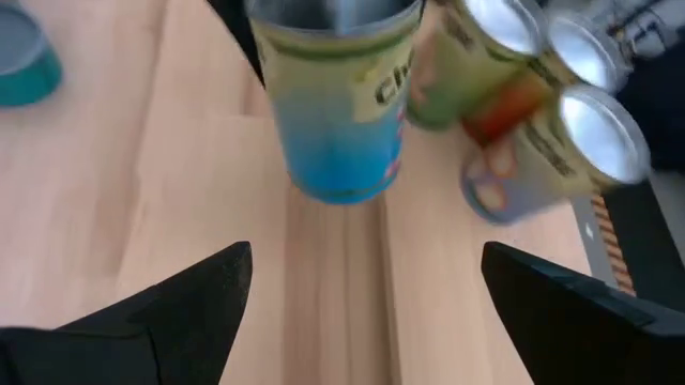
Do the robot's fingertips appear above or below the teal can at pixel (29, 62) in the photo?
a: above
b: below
b: below
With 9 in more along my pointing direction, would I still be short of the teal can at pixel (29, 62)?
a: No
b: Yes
a: No
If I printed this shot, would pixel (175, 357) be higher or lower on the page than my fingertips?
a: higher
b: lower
b: lower
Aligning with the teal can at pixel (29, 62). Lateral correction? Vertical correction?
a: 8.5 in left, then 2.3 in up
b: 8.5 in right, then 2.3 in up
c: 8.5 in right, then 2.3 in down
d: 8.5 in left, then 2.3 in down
a: 8.5 in left, then 2.3 in up
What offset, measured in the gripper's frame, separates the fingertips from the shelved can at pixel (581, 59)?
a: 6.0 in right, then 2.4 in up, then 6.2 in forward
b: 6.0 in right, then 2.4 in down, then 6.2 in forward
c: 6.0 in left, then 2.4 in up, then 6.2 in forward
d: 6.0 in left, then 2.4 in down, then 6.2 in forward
a: 6.0 in right, then 2.4 in up, then 6.2 in forward
